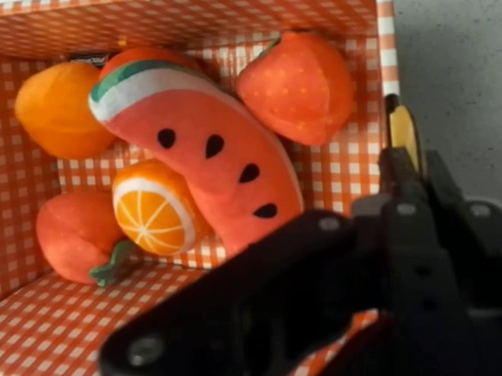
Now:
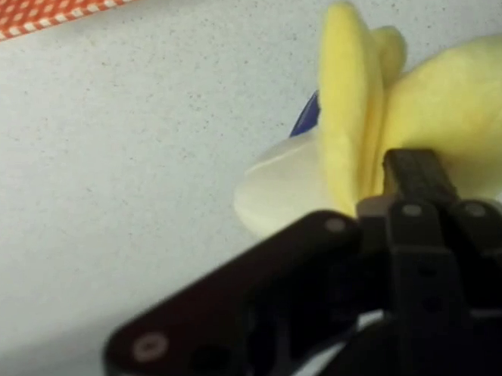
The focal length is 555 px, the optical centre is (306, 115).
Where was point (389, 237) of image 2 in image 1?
on the gripper
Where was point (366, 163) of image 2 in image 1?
out of view
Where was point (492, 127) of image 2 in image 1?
out of view
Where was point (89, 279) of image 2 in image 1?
out of view
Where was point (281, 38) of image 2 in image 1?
out of view
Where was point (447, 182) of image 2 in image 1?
on the gripper
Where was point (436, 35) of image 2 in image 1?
out of view
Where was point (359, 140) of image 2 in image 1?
out of view
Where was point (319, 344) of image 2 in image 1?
on the gripper
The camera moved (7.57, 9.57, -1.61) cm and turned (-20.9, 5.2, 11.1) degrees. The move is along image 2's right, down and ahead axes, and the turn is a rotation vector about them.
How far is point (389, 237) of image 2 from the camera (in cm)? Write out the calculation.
Same point in image 1: it moves with the camera, so can't triangulate
Depth by eye ≈ 11.5 cm
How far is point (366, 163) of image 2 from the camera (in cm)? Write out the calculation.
Same point in image 1: out of view, so can't triangulate
Depth by eye ≈ 16.8 cm
